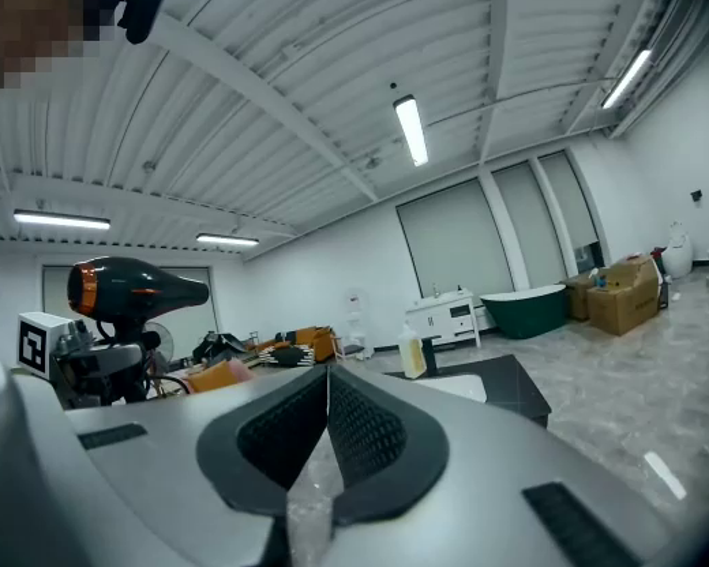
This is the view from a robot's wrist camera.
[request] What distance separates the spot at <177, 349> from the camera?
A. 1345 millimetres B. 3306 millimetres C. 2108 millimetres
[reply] B. 3306 millimetres
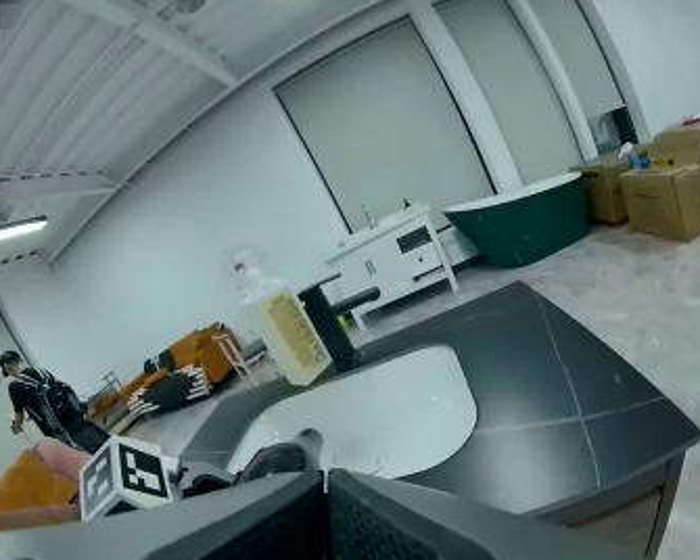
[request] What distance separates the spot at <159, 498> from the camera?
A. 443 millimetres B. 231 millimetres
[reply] B. 231 millimetres
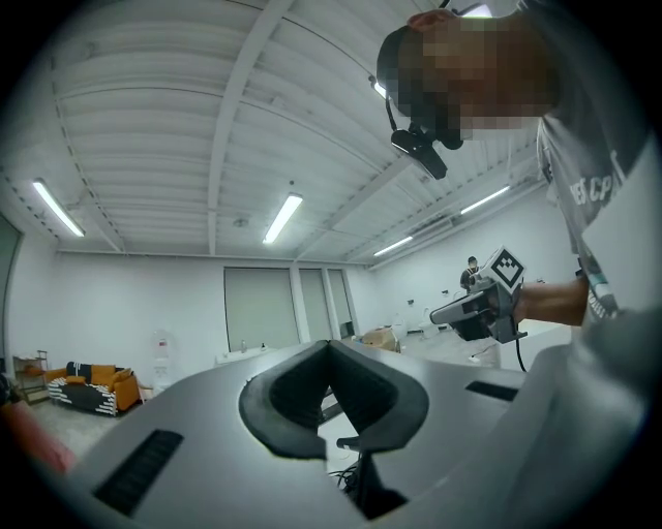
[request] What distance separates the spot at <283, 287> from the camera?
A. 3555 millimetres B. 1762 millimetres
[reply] A. 3555 millimetres
